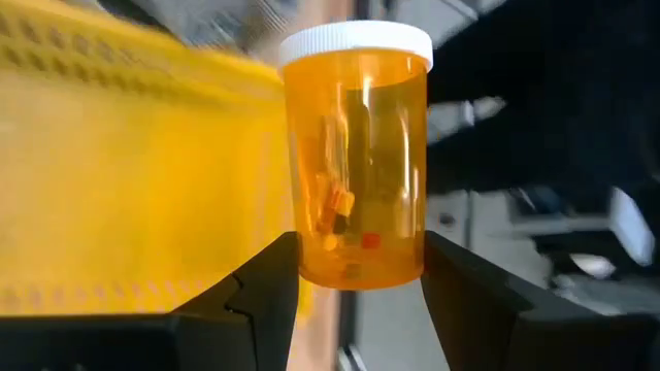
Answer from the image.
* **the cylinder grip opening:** 0.038 m
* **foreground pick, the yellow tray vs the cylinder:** the cylinder
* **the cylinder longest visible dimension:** 0.068 m
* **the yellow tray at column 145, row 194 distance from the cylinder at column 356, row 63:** 0.130 m
